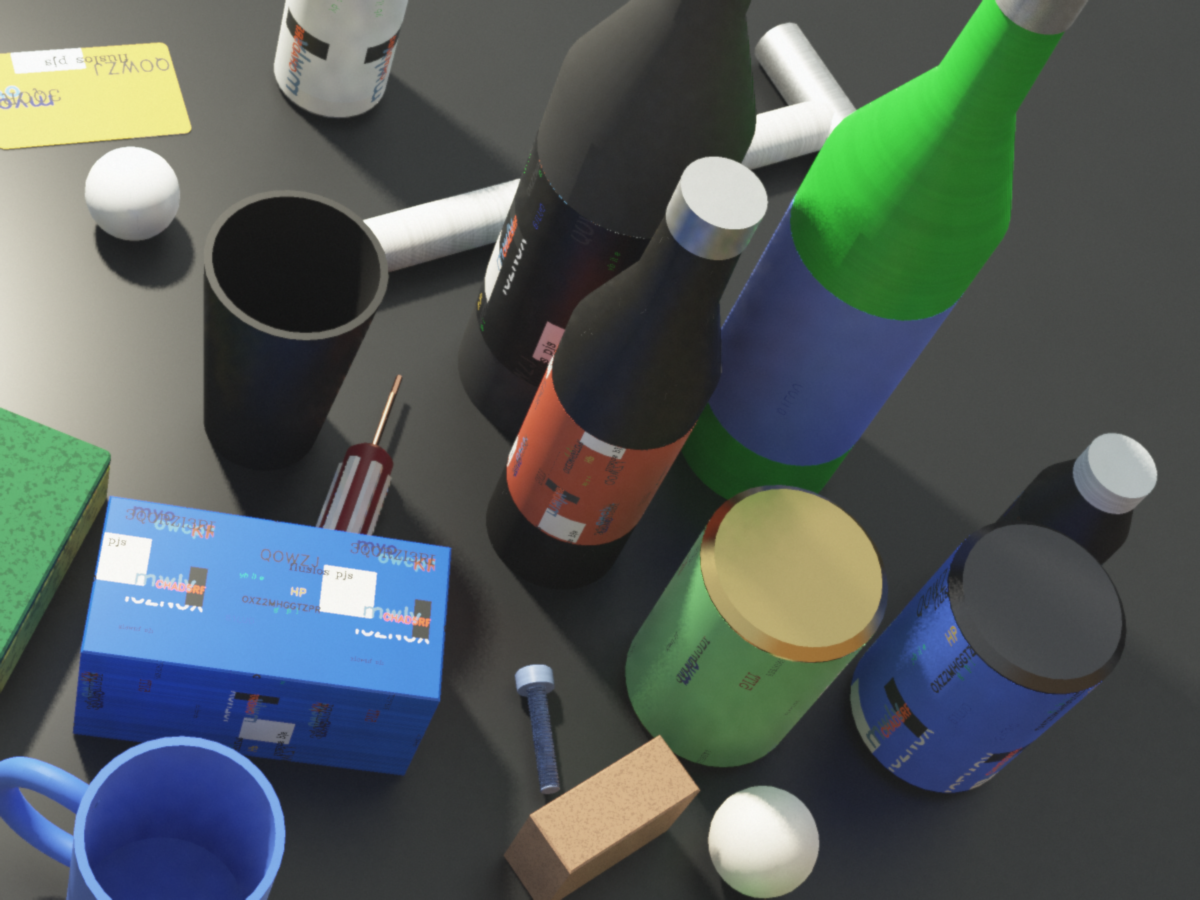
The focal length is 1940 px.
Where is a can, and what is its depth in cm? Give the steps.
Position in the image: (755, 625)
Opposite edges: (681, 565), (825, 689)
Size in pixels = √((825 - 681)² + (689 - 565)²) = 190 px
Real size ≈ 7.2 cm
Depth = focal length × real size / size in pixels = 1940 × 7.2 / 190 = 73.5 cm
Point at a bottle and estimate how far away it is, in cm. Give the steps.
Position in the image: (624, 388)
Opposite edges: (562, 336), (704, 407)
Size in pixels = √((704 - 562)² + (407 - 336)²) = 159 px
Real size ≈ 5.8 cm
Depth = focal length × real size / size in pixels = 1940 × 5.8 / 159 = 70.8 cm
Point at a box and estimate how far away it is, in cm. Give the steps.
Position in the image: (262, 637)
Opposite edges: (88, 614), (441, 664)
Size in pixels = √((441 - 88)² + (664 - 614)²) = 357 px
Real size ≈ 12.5 cm
Depth = focal length × real size / size in pixels = 1940 × 12.5 / 357 = 67.9 cm
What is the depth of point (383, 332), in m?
0.857
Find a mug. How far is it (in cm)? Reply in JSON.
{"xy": [156, 823], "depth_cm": 69.7}
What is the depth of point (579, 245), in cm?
73.7
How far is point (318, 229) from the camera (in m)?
0.753
